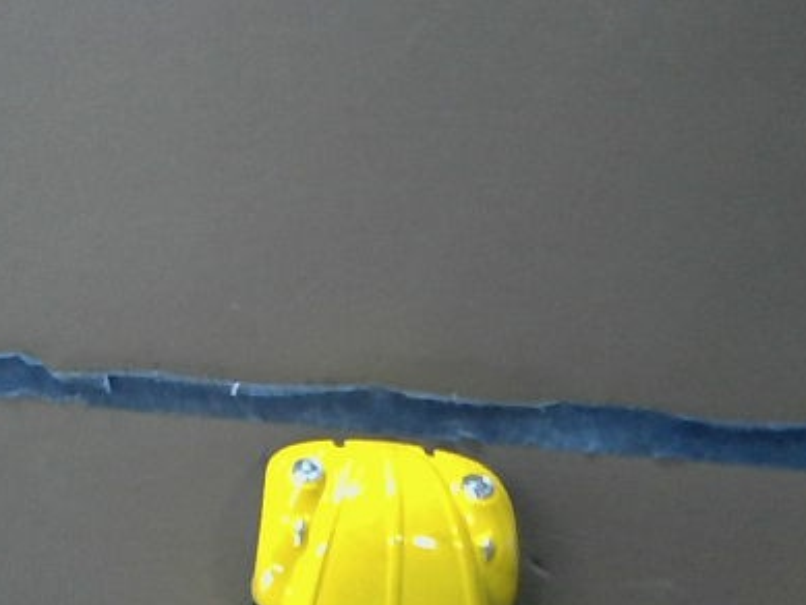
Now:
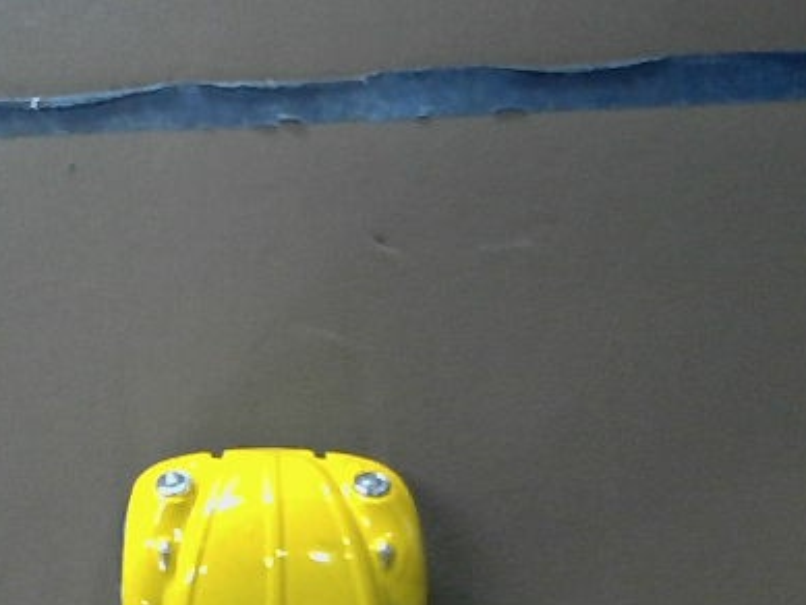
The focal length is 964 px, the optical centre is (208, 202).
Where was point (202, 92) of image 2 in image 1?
[389, 399]
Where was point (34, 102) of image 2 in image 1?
[233, 388]
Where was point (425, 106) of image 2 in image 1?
[594, 442]
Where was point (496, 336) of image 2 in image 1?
out of view
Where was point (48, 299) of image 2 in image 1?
[229, 576]
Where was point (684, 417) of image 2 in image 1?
out of view
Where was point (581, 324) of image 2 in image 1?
out of view
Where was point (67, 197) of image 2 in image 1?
[255, 483]
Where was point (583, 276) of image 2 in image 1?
out of view
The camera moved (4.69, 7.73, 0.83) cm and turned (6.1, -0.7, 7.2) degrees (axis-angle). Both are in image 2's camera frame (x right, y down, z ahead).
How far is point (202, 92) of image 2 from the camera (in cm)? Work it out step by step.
Match in image 1: (389, 399)
Lens distortion: small
With the camera's turn undone = (389, 399) rotated by (-6.1, 0.7, -7.2) degrees = (437, 483)
Disparity in y = 483 − 92 = 391 px
Pixels from centre = 483 − 202 = 281 px
Depth = (focal length × move down − pixels from centre × move ahead) / disparity = (964 × 7.73 − 281 × 0.83) / 391 = (7451.72 − 233.23) / 391 = 7218.49 / 391 = 18.5 cm
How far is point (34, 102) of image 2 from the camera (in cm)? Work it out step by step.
Match in image 1: (233, 388)
Lens distortion: small
With the camera's turn undone = (233, 388) rotated by (-6.1, 0.7, -7.2) degrees = (276, 491)
Disparity in y = 491 − 102 = 389 px
Pixels from centre = 491 − 202 = 289 px
Depth = (focal length × move down − pixels from centre × move ahead) / disparity = (964 × 7.73 − 289 × 0.83) / 389 = (7451.72 − 239.87) / 389 = 7211.85 / 389 = 18.5 cm
